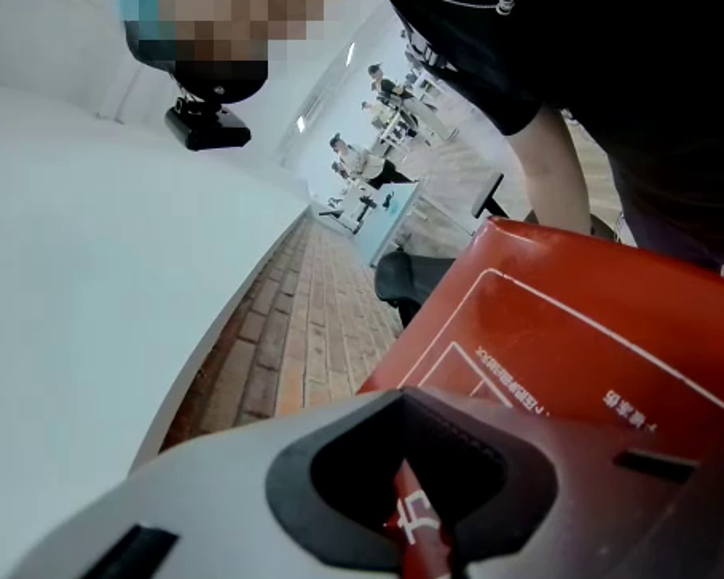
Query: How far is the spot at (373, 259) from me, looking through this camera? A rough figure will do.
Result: 2.1 m
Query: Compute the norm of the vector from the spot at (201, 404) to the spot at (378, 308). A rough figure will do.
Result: 0.9 m
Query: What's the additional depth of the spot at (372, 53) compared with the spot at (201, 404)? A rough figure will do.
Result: 2.4 m
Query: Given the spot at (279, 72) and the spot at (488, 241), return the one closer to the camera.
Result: the spot at (488, 241)
